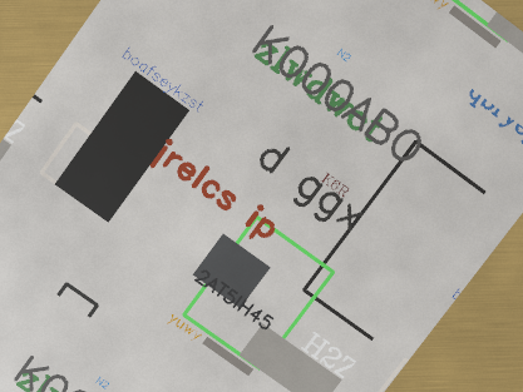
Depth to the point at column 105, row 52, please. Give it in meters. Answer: Seen from the camera, the point at column 105, row 52 lies at a depth of 0.254 m.
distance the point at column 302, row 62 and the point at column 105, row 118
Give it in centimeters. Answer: The estimated distance from the point at column 105, row 118 to the point at column 302, row 62 is 9.1 cm.
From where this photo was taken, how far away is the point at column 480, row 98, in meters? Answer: The camera is separated from the point at column 480, row 98 by 0.274 m.
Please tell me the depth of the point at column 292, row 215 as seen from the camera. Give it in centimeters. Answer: The point at column 292, row 215 sits 27.3 cm from the camera.
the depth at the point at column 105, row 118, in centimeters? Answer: The estimated depth of the point at column 105, row 118 from the camera is 25.8 cm.
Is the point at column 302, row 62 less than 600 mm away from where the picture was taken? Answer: yep
